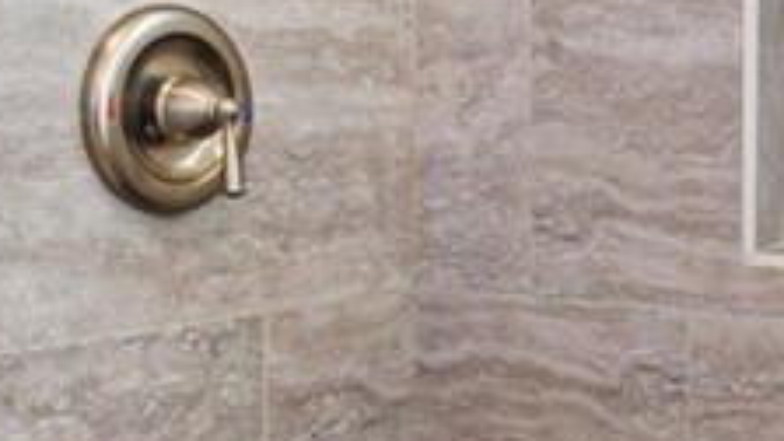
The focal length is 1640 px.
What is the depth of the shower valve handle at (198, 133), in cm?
151.0
